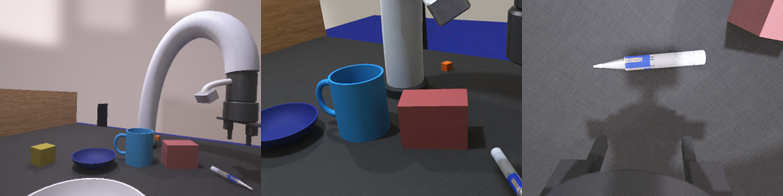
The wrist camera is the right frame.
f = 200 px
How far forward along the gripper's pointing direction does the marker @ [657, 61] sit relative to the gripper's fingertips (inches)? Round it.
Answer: Approx. 3 in.
